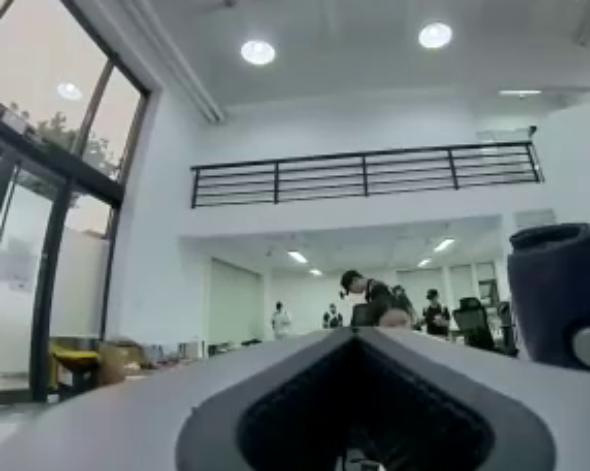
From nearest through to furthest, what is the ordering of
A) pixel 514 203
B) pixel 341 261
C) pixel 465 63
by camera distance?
1. pixel 514 203
2. pixel 465 63
3. pixel 341 261

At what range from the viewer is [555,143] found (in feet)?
11.258

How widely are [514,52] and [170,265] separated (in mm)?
7189

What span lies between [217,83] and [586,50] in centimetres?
771.4

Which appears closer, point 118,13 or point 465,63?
point 118,13

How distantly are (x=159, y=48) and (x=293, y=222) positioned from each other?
10.509 ft

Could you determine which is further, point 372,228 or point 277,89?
point 277,89

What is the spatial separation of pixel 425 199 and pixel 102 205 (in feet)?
14.588

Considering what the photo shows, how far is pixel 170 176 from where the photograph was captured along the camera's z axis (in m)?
4.760

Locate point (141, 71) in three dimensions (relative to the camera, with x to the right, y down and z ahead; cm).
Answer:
(-232.8, -227.9, 405.0)

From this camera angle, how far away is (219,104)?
552.0 centimetres

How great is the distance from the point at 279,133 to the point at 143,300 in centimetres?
337.1

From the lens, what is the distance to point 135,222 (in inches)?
159.84

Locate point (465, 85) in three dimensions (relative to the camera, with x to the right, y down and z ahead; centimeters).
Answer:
(293.1, -257.3, 449.1)

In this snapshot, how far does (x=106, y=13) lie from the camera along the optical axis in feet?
9.924

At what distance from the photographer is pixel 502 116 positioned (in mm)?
4848

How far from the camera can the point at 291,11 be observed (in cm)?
434.4

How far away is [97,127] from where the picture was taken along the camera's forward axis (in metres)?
3.649

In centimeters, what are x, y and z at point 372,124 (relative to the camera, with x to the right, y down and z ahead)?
(128.7, -186.9, 495.5)

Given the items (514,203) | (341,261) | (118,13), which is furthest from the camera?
(341,261)

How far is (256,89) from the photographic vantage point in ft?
17.750

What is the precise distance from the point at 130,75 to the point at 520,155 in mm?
6284
